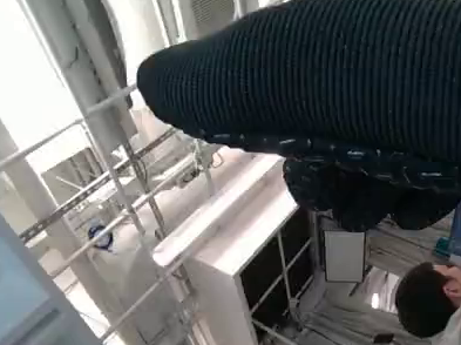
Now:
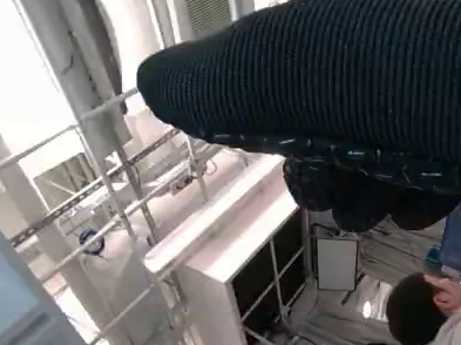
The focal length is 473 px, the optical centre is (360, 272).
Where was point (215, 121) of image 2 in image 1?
on the gripper
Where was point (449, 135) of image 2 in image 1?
on the gripper
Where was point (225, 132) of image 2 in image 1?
on the gripper
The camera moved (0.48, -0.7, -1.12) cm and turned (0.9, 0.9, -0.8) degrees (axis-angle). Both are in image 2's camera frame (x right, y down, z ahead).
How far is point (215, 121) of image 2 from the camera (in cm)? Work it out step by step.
Match in image 1: it moves with the camera, so can't triangulate
Estimated depth ≈ 8.3 cm
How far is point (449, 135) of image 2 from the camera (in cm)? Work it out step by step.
Match in image 1: it moves with the camera, so can't triangulate
Estimated depth ≈ 6.9 cm
